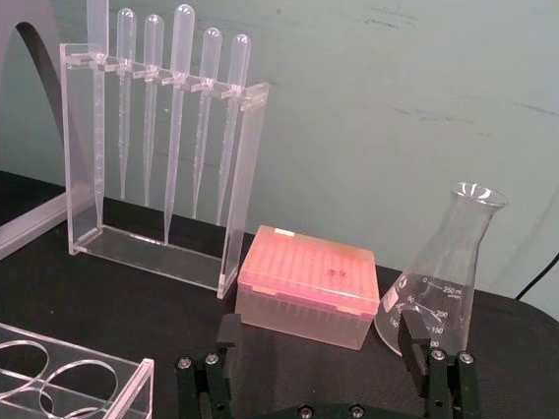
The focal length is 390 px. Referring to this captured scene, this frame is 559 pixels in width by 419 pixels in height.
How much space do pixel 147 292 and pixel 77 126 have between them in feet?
0.507

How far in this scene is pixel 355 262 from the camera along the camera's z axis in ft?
1.173

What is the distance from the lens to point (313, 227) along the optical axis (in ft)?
2.627

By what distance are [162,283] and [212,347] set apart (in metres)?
0.087

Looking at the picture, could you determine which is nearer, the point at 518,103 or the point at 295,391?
the point at 295,391

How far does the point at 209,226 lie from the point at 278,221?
1.167 ft

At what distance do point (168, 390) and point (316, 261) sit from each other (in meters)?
0.157

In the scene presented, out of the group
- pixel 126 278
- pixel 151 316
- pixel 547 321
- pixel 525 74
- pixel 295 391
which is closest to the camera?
pixel 295 391

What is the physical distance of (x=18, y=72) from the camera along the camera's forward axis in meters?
0.763

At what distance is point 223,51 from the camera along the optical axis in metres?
0.662

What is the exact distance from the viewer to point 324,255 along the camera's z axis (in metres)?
0.360

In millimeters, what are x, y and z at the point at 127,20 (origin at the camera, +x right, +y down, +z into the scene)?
(-114, -142, 290)

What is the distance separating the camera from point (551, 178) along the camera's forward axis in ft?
2.208

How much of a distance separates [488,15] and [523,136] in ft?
0.692

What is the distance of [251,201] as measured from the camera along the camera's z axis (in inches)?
31.57

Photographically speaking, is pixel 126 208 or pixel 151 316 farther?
pixel 126 208

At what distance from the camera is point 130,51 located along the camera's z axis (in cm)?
30.4

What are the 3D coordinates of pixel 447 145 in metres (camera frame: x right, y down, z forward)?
(0.299, -0.115, 0.677)

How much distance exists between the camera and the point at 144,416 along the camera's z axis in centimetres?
19.6

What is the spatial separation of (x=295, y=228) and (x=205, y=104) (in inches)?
20.74

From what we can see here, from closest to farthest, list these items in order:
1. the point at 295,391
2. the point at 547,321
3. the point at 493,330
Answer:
1. the point at 295,391
2. the point at 493,330
3. the point at 547,321

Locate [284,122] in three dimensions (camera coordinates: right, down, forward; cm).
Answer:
(1.0, -15.9, 70.7)
